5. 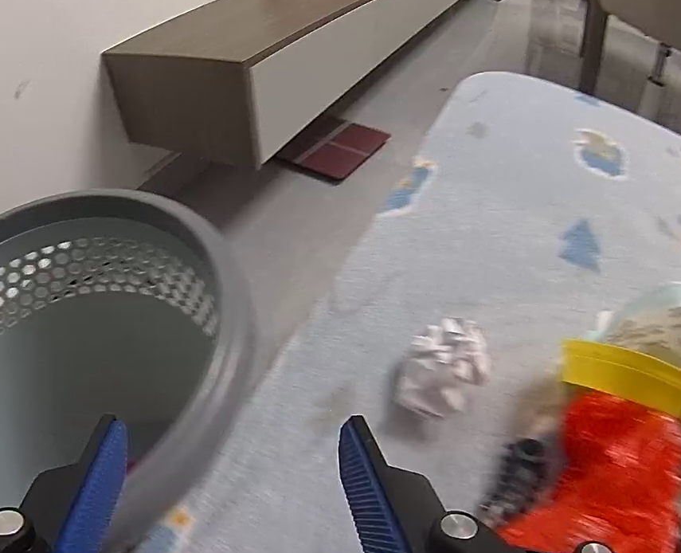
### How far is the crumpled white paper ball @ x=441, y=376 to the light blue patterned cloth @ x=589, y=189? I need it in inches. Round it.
My estimate is 10 inches.

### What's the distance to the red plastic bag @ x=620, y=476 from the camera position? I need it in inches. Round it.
I'd estimate 6 inches.

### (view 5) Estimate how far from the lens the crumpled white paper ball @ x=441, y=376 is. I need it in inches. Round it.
Depth: 8 inches.

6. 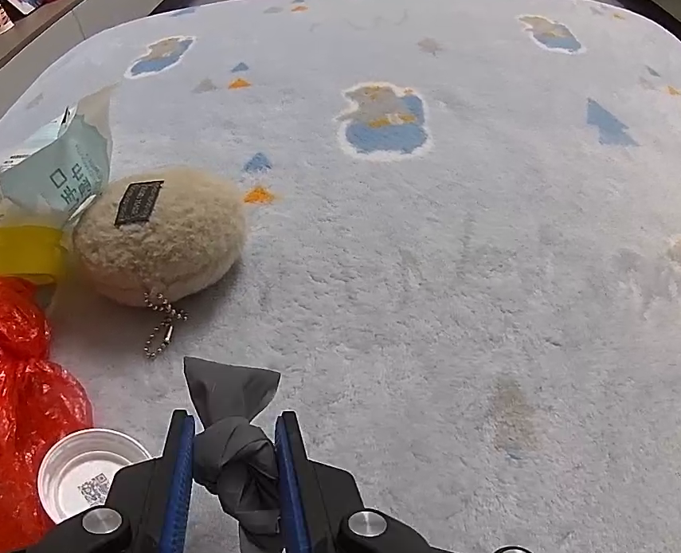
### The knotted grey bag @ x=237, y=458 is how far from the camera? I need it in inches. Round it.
Approximately 4 inches.

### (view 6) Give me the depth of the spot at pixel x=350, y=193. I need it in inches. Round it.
Around 9 inches.

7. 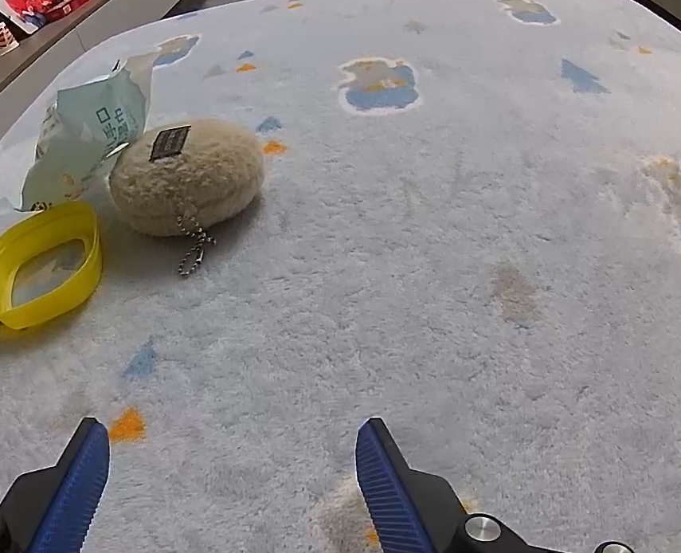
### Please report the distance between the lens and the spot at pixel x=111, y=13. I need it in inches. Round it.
Roughly 45 inches.

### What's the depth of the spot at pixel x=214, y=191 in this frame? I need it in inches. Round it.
I'd estimate 8 inches.

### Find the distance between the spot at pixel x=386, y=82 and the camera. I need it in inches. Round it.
Maybe 12 inches.

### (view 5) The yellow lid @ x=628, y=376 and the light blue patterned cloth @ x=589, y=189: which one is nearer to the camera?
It's the yellow lid.

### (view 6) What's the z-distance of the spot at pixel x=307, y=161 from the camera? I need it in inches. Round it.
Its depth is about 10 inches.

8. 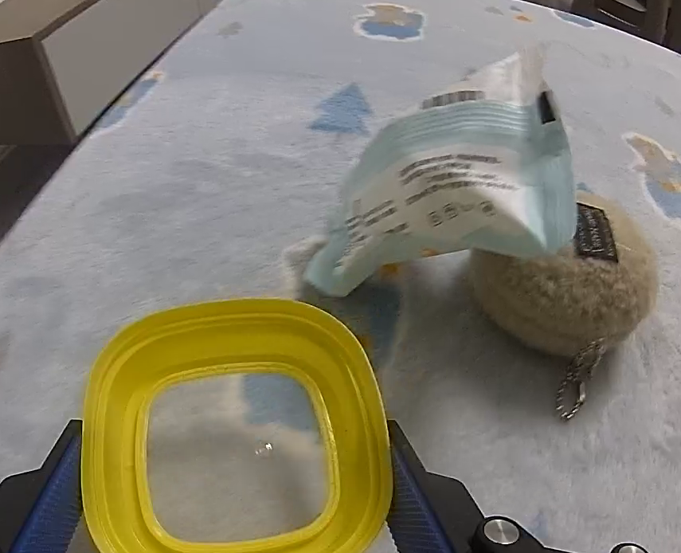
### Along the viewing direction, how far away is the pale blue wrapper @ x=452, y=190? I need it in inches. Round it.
5 inches or so.

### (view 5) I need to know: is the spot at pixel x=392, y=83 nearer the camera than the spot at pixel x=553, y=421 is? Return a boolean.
False

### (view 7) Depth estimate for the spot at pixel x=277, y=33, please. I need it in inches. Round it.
16 inches, roughly.

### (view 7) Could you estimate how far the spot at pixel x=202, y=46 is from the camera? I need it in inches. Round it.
It's 17 inches away.

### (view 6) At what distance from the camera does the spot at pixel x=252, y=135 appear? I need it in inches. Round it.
Somewhere near 11 inches.

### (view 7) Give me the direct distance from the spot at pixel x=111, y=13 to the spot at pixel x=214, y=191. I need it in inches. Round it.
roughly 52 inches

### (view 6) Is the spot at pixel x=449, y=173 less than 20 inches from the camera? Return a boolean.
True

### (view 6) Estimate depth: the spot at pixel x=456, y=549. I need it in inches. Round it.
About 5 inches from the camera.

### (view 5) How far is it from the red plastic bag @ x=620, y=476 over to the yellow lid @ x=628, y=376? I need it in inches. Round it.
The distance is about 2 inches.

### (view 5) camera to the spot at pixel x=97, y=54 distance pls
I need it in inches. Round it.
Around 30 inches.

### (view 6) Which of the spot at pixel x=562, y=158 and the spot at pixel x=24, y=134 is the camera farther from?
Probably the spot at pixel x=24, y=134.

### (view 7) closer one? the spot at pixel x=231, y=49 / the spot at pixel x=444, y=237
The closer one is the spot at pixel x=444, y=237.

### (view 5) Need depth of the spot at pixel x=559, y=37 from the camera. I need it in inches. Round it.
The camera is 89 inches from the spot at pixel x=559, y=37.

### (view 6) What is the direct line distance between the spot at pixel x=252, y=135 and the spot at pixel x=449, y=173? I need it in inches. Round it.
~5 inches

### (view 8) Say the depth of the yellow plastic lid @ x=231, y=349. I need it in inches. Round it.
Roughly 5 inches.

